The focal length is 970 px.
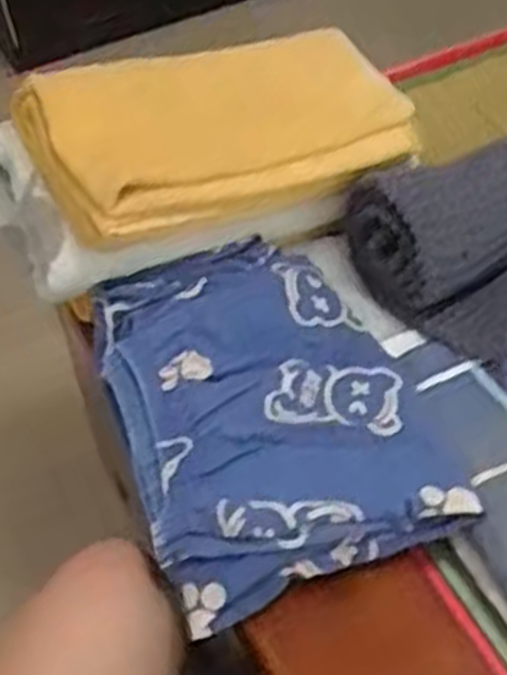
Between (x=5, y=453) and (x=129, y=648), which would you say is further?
(x=5, y=453)

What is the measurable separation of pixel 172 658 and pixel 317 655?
0.114 metres

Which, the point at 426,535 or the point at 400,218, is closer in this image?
the point at 426,535

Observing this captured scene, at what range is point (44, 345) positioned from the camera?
1362 millimetres

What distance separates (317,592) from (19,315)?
855 mm

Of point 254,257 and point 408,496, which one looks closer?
point 408,496

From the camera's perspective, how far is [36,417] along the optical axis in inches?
55.58

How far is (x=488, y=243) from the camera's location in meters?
0.769

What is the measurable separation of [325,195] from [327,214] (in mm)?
25

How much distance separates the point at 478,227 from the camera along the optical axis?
764 mm

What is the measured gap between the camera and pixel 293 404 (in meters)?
0.691

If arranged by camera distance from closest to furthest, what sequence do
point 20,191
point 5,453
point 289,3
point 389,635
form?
point 389,635, point 20,191, point 5,453, point 289,3

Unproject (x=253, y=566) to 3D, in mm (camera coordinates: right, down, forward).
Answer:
(1, 139, 620)

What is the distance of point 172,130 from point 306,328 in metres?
0.187

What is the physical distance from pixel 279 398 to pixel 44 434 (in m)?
0.790

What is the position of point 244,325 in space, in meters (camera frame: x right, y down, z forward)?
(-0.006, -0.010, 0.746)

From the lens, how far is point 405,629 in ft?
2.091

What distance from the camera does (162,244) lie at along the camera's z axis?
730mm

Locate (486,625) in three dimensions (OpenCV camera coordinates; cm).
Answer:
(14.9, 18.2, 63.3)

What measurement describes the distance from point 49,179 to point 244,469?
0.258m

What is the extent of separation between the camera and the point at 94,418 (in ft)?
4.436

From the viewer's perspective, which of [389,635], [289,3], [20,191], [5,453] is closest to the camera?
[389,635]

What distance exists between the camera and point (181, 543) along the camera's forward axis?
2.100 ft
